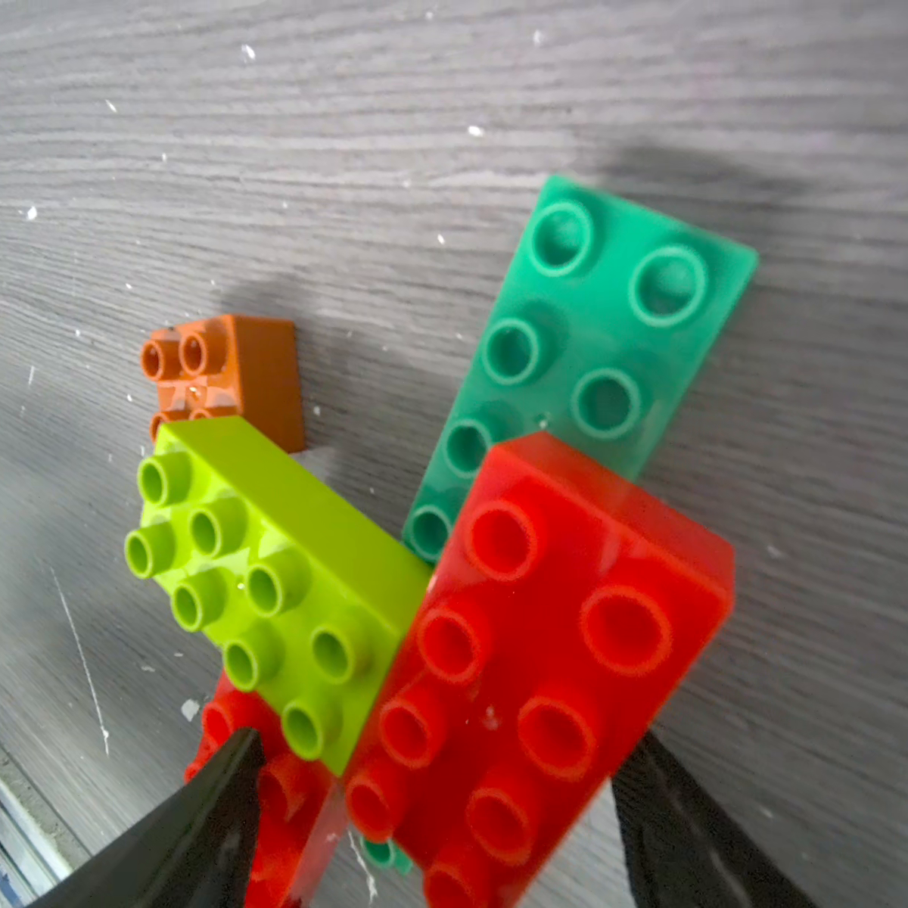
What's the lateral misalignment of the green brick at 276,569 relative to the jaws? 1.1 in to the left.
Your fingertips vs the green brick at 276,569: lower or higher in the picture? Lower.
